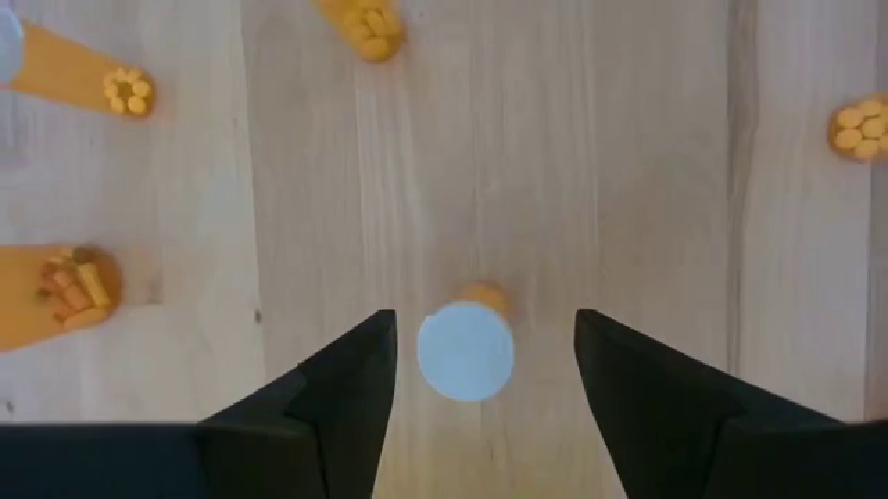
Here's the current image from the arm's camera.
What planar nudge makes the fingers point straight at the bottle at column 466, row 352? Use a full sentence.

In the wrist camera view, aligning the jaws with the bottle at column 466, row 352 takes a move of 5 millimeters to the left and 10 millimeters down.

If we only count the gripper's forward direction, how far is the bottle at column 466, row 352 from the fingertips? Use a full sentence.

The axial distance from the jaws to the bottle at column 466, row 352 is 6 millimeters.

